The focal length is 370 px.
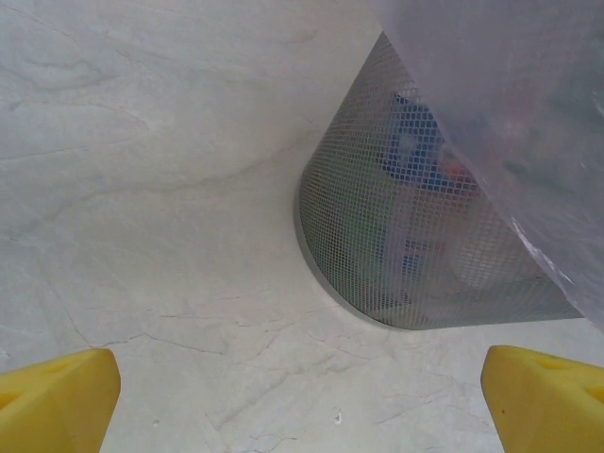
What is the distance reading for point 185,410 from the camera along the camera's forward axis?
25.9 centimetres

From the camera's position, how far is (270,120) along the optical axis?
375mm

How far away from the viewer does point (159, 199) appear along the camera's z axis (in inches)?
12.13

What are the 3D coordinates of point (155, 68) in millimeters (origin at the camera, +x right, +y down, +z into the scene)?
(-135, -153, 353)

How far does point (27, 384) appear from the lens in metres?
0.071

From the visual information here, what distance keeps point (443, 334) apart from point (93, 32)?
43.6 centimetres

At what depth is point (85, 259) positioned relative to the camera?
0.273 m

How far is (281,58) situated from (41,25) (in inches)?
8.99

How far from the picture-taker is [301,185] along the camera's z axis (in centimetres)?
34.9

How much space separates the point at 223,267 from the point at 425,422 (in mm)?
216

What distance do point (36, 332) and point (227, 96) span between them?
0.258 metres

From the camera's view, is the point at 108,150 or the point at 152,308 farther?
the point at 108,150

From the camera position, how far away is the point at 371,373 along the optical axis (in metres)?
0.314

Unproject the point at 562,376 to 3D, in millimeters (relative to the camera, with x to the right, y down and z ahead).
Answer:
(52, 29, 72)

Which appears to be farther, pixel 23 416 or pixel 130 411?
pixel 130 411

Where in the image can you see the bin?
(396, 236)

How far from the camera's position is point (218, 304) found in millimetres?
293
